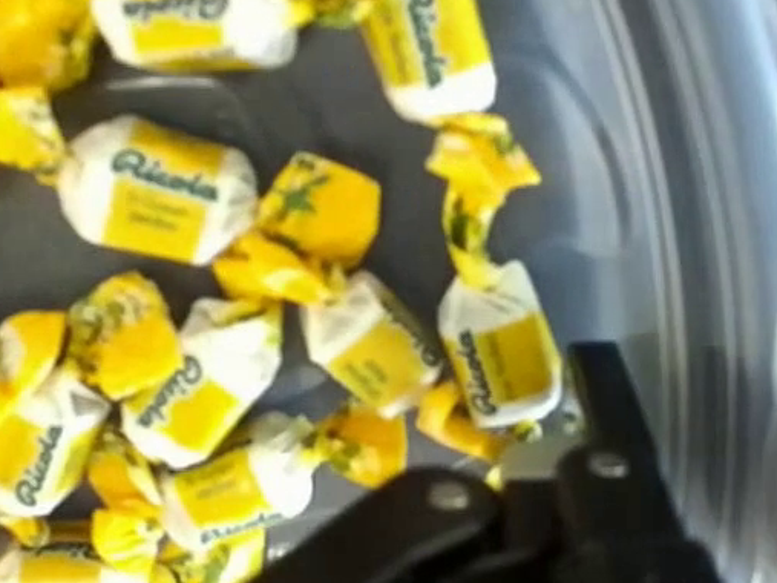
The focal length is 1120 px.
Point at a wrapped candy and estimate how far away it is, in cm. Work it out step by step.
Pixel: (161, 184)
Opposite edges: (63, 164), (251, 225)
Span in pixels = sqrt((251 - 63)**2 + (225 - 164)**2) = 198 px
Actual span ~ 2.9 cm
Distance from the camera = focal length * actual span / span in pixels = 1120 * 2.9 / 198 = 16.4 cm
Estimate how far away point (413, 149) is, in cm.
17.8
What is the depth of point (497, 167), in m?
0.17
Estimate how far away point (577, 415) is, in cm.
15.5
